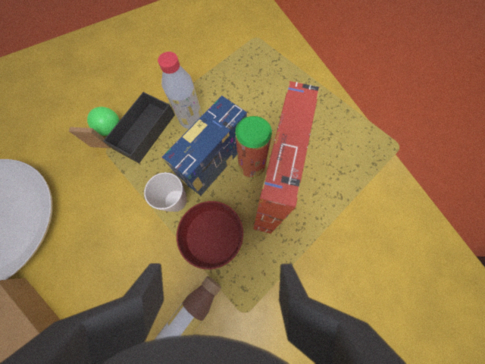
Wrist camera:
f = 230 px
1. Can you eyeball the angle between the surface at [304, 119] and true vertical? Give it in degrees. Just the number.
90
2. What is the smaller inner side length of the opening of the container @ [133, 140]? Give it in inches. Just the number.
2.4
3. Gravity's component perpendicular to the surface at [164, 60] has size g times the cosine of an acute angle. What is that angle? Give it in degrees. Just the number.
0
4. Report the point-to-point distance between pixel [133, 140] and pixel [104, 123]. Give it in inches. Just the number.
2.3
